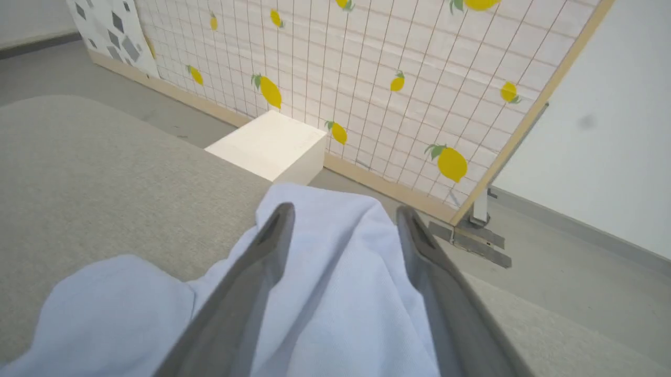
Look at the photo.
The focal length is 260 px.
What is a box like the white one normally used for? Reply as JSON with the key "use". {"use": "holding or storing things"}
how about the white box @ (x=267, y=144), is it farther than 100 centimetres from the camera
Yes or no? No.
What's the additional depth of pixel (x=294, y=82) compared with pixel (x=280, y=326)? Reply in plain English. Subtracting the depth of pixel (x=280, y=326) from that of pixel (x=294, y=82) gives 58.2 centimetres.
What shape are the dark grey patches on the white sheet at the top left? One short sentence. They are diamond-like, four-sided shapes.
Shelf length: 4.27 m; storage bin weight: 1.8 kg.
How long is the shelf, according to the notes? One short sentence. The shelf is 4.27 m long.
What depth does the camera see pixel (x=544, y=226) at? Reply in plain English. Along the camera's viewing axis, pixel (x=544, y=226) is 86.0 centimetres out.
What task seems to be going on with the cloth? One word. Folding
